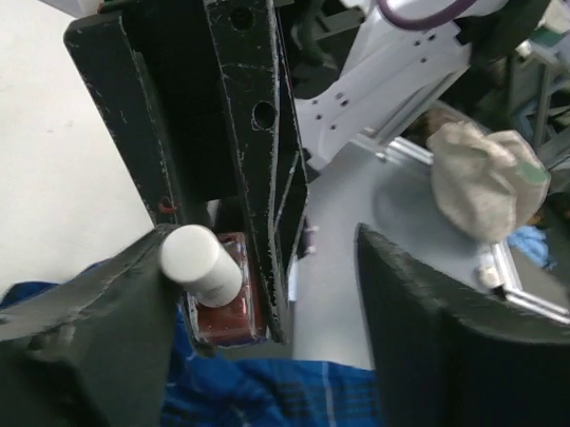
Operator: Is the target, the white cap near (197, 264), left or right of where the fingers are?
Robot: left
Operator: What lateral offset do the fingertips have to make up to be aligned with the cloth near (253, 392)? I need it in millimetres.
Robot: 14 millimeters left
Operator: Along the approach axis only, how far from the fingertips to the cloth near (253, 392)? I need it in millimetres.
Robot: 14 millimeters
